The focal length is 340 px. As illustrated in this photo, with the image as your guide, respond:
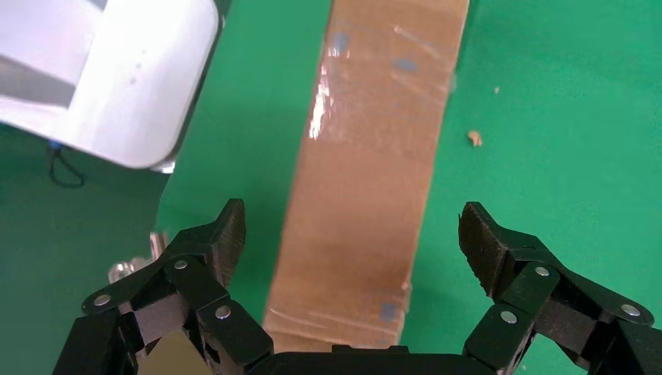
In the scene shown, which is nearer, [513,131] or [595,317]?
[595,317]

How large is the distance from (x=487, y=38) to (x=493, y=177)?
0.153 meters

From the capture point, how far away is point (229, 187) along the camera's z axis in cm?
38.1

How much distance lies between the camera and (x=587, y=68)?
362 millimetres

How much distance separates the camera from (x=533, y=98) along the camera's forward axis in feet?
1.202

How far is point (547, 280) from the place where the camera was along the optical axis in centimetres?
9.7

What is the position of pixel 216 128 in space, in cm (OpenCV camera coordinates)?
(-13.2, -7.1, 38.5)

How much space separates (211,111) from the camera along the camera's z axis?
386mm

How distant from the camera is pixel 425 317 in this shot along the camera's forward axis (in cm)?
37.4

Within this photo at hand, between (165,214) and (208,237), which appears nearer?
(208,237)

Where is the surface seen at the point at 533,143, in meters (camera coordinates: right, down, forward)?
(0.217, -0.052, 0.366)

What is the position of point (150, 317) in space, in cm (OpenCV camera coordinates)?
(-5.1, 3.5, 9.4)

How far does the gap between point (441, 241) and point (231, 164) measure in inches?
9.78

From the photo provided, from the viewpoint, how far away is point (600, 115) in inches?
14.21

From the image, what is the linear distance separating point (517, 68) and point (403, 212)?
1.064 ft

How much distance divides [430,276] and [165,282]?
1.059 ft

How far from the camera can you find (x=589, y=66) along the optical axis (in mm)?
362

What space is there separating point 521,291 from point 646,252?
38.6 cm

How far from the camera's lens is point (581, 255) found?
36.1 cm

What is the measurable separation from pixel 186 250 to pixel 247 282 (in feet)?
0.954

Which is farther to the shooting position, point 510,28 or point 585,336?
point 510,28
